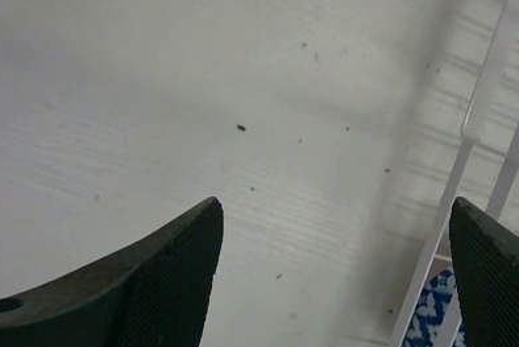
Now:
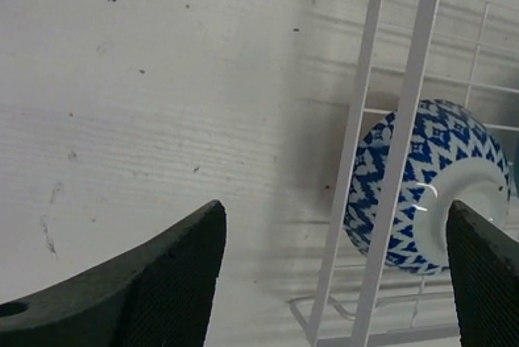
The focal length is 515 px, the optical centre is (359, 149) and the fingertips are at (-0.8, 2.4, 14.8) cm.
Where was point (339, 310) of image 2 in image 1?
out of view
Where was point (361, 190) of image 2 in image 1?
[419, 329]
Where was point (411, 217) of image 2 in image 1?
out of view
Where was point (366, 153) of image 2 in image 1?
[430, 296]
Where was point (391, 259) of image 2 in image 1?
out of view
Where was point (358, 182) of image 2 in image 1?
[418, 321]
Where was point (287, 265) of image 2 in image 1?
out of view
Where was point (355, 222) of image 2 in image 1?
out of view
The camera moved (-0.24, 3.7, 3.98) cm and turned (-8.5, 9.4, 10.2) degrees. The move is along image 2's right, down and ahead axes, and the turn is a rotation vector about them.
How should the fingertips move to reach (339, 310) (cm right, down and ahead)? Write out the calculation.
Match in image 1: out of view, so can't triangulate
Depth by eye ≈ 36.4 cm
Right of the camera = (x − centre x) × depth ÷ focal length = (339 − 359) × 36.4 ÷ 515 = -1.4 cm
Down from the camera = (y − centre y) × depth ÷ focal length = (310 − 149) × 36.4 ÷ 515 = 11.4 cm
Offset = (right, down, depth) − fingertips = (-1.4, 11.4, 36.4) − (-0.8, 2.4, 14.8) = (-0.6, 9.0, 21.6) cm
If I closed now, would that point be between the fingertips? no
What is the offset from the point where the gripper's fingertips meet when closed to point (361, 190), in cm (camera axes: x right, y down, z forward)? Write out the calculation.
Match in image 1: (419, 329)
Lens distortion: small
With the camera's turn undone = (419, 329) rotated by (8.5, -9.4, -10.2) degrees = (357, 241)
Parallax in y = 241 − 190 = 51 px
Pixels from centre = 241 − 149 = 92 px
Depth = (focal length × move down − pixels from centre × move ahead) ÷ parallax = (515 × 3.7 − 92 × 3.98) ÷ 51 = (1905.5 − 366.16) ÷ 51 = 1539.34 ÷ 51 = 30.2 cm
Right of the camera = (x − centre x) × depth ÷ focal length = (361 − 359) × 30.2 ÷ 515 = 0.1 cm
Down from the camera = (y − centre y) × depth ÷ focal length = (190 − 149) × 30.2 ÷ 515 = 2.4 cm
Offset = (right, down, depth) − fingertips = (0.1, 2.4, 30.2) − (-0.8, 2.4, 14.8) = (0.9, 0.0, 15.4) cm
If I closed now, would that point be between the fingertips? no
